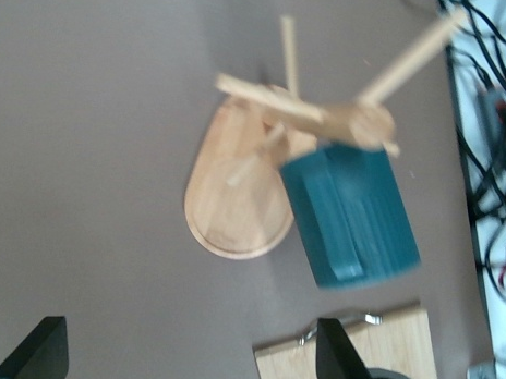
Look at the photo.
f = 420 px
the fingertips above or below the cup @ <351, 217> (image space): below
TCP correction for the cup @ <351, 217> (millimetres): right: 95; up: 31
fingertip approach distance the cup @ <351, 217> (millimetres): 109
